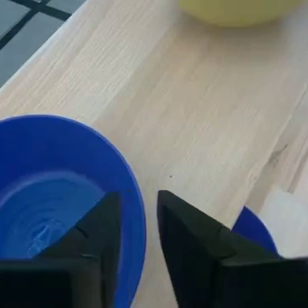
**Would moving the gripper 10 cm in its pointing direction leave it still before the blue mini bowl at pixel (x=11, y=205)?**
no

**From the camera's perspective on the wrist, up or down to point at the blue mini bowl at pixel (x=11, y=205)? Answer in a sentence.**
From the wrist cam's viewpoint, getting the tool on the blue mini bowl at pixel (x=11, y=205) means going down.

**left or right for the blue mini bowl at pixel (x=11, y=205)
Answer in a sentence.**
To line up with the blue mini bowl at pixel (x=11, y=205), the gripper must shift left.

